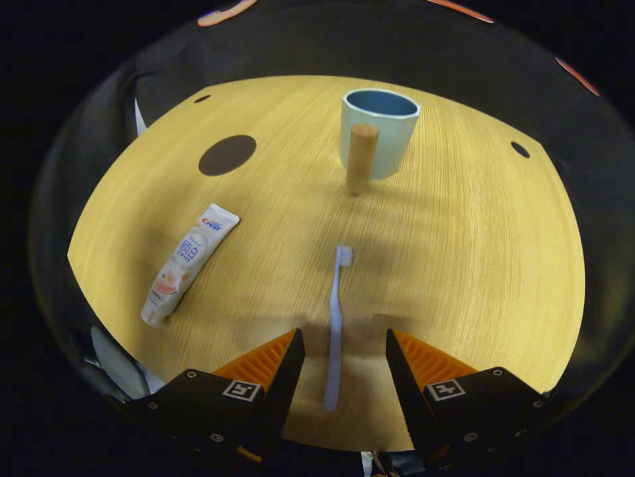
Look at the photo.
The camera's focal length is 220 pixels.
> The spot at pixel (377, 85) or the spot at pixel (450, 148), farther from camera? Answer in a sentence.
The spot at pixel (377, 85) is more distant.
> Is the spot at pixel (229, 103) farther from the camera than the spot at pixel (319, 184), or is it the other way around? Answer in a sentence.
The spot at pixel (229, 103) is deeper.
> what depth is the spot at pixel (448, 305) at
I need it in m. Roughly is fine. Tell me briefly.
Somewhere near 0.15 metres.
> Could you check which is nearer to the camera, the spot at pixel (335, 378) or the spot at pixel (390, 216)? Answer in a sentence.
The spot at pixel (335, 378) is the nearer one.
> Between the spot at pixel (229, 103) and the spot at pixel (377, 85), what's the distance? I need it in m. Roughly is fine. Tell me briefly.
roughly 0.34 metres
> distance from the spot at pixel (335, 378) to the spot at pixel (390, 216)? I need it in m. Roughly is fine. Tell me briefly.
Around 0.17 metres.
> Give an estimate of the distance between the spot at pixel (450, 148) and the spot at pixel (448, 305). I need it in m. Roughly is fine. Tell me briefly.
Looks like 0.24 metres.
